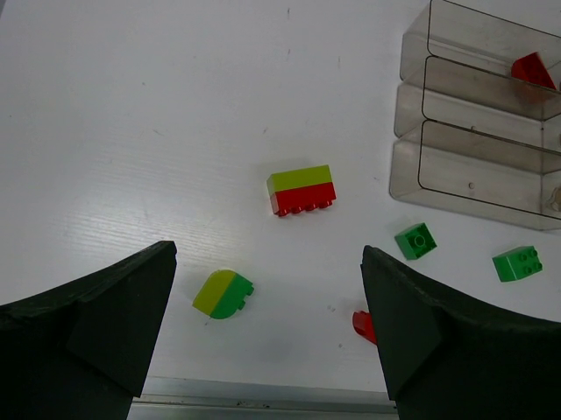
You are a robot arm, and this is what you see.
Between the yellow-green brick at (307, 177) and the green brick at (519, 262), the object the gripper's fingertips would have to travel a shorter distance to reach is the yellow-green brick.
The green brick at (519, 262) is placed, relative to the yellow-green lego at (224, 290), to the right in this shot.
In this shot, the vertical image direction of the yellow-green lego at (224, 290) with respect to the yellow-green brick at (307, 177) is down.
